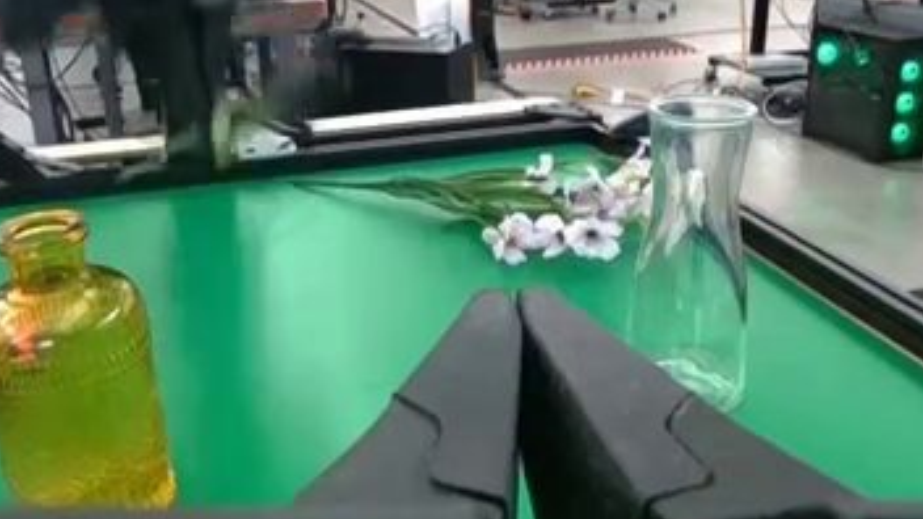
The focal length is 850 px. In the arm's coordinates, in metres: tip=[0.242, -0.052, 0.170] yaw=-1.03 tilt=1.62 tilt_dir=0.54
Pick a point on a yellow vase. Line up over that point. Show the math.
Yellow vase: pixel (66, 368)
Going straight down, the gripper lands: below the image
Gap right in the image ≈ -0.145 m
Gap up in the image ≈ 0.184 m
Image right, in the arm's axes = (cos(yaw), sin(yaw)) = (cos(-1.03), sin(-1.03)) = (0.515, -0.857)
Image up, in the arm's axes = (-sin(yaw), cos(yaw)) = (0.857, 0.515)
Move = gap right * image right + gap up * image up = -0.145 * (0.515, -0.857) + 0.184 * (0.857, 0.515) = (0.083, 0.219) m
Target = tip + move = (0.242, -0.052) + (0.083, 0.219) = (0.325, 0.167) m
Distance to move = sqrt(0.083^2 + 0.219^2) = 0.234 m
Lined up before the move (within 0.02 m)? 0.234 >= 0.02, so no
